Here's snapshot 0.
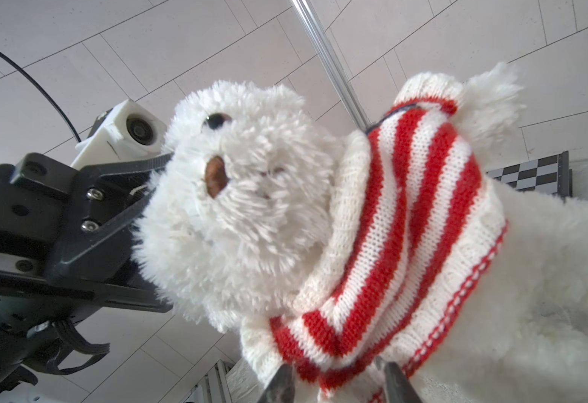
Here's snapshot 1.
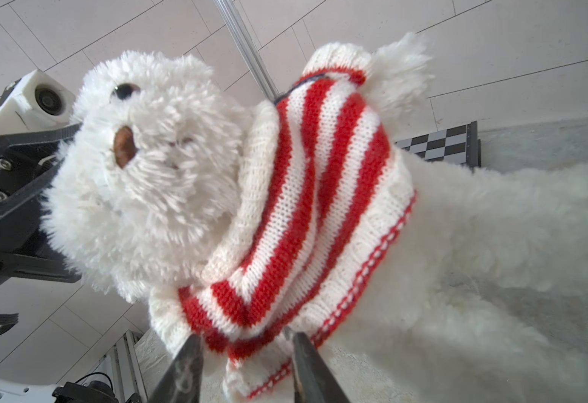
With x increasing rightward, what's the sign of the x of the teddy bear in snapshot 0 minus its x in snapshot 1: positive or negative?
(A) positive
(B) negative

(A)

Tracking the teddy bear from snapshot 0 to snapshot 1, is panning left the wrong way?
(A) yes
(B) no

(B)

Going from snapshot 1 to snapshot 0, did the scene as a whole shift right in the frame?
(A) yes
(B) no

(A)

